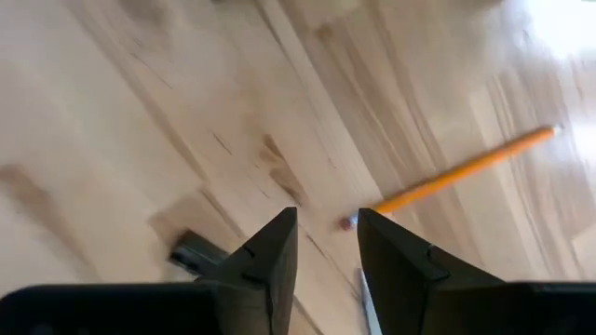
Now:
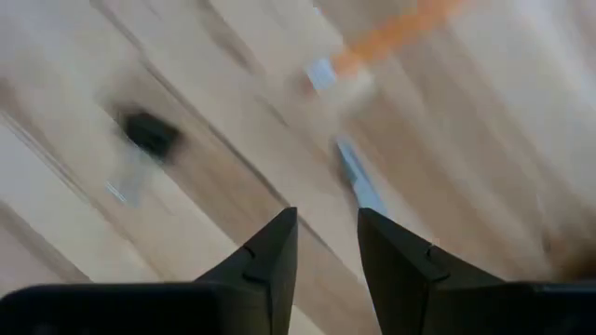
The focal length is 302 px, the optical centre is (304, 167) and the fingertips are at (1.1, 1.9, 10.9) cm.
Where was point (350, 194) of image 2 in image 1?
[363, 317]
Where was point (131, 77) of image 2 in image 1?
[189, 203]
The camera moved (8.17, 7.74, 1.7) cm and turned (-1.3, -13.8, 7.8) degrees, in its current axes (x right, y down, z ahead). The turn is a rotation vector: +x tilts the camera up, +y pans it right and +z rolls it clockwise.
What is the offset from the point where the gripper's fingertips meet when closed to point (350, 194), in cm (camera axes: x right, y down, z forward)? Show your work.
Match in image 1: (363, 317)
Lens distortion: small
With the camera's turn undone = (363, 317) rotated by (1.3, 13.8, -7.8) degrees = (464, 306)
Disparity in x = 464 − 350 = 114 px
Pixels from centre = 464 − 304 = 160 px
Depth = (focal length × move right − pixels from centre × move ahead) / disparity = (302 × 8.17 − 160 × 1.7) / 114 = (2467.34 − 272) / 114 = 2195.34 / 114 = 19.3 cm
Right of the camera = (x − centre x) × depth / focal length = (350 − 304) × 19.3 / 302 = 2.9 cm
Down from the camera = (y − centre y) × depth / focal length = (194 − 167) × 19.3 / 302 = 1.7 cm
From the fingertips = (right, down, depth) − fingertips = (2.9, 1.7, 19.3) − (1.1, 1.9, 10.9) = (1.8, -0.2, 8.4) cm
Between the fingers? no
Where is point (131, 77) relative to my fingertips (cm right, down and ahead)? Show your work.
Match in image 1: (189, 203)
Lens distortion: small
With the camera's turn undone = (189, 203) rotated by (1.3, 13.8, -7.8) degrees = (272, 204)
Disparity in x = 272 − 131 = 141 px
Pixels from centre = 272 − 304 = -32 px
Depth = (focal length × move right − pixels from centre × move ahead) / disparity = (302 × 8.17 − (-32) × 1.7) / 141 = (2467.34 − (-54.4)) / 141 = 2521.74 / 141 = 17.9 cm
Right of the camera = (x − centre x) × depth / focal length = (131 − 304) × 17.9 / 302 = -10.3 cm
Down from the camera = (y − centre y) × depth / focal length = (77 − 167) × 17.9 / 302 = -5.3 cm
From the fingertips = (right, down, depth) − fingertips = (-10.3, -5.3, 17.9) − (1.1, 1.9, 10.9) = (-11.4, -7.2, 7.0) cm
Between the fingers? no
